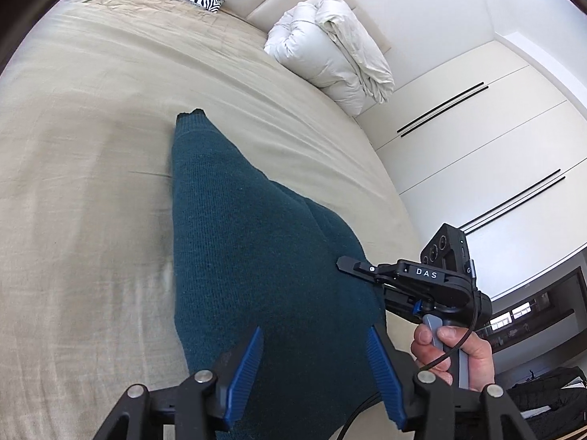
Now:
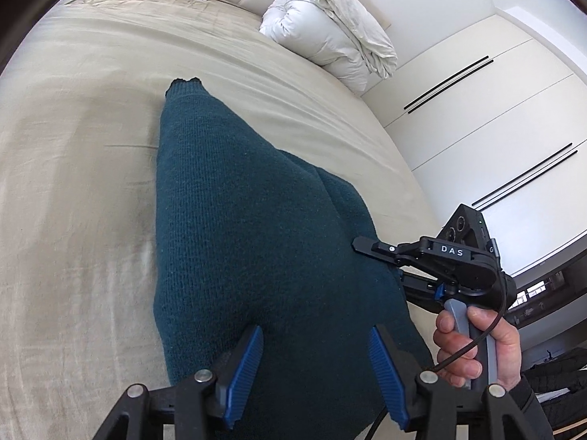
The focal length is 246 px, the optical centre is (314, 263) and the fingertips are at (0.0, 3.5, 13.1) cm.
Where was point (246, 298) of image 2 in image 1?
[245, 306]
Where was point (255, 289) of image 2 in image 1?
[254, 298]
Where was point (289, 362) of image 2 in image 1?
[284, 366]
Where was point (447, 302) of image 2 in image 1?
[425, 316]
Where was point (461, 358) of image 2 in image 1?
[434, 369]
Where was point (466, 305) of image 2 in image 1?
[442, 320]
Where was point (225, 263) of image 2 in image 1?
[225, 281]
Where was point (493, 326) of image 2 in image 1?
[462, 341]
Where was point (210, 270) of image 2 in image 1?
[213, 287]
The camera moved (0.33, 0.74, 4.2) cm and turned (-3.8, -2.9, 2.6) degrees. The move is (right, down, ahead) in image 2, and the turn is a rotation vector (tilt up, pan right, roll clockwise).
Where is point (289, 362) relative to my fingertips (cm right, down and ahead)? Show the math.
Same point in image 1: (284, 366)
Lens distortion: too large to triangulate
Estimated depth ≈ 13.6 cm
Right of the camera ≈ -1.5 cm
Down from the camera ≈ 5.8 cm
Offset = (right, down, depth) - fingertips = (-1.5, 5.8, 13.6) - (0.0, 3.5, 13.1) = (-1.5, 2.3, 0.5) cm
Would closing now pinch that exact spot? no
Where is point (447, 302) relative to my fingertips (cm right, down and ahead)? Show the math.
Same point in image 1: (425, 316)
Lens distortion: too large to triangulate
Estimated depth ≈ 21.4 cm
Right of the camera ≈ 13.0 cm
Down from the camera ≈ 3.8 cm
Offset = (right, down, depth) - fingertips = (13.0, 3.8, 21.4) - (0.0, 3.5, 13.1) = (13.0, 0.3, 8.3) cm
Would closing now pinch that exact spot? no
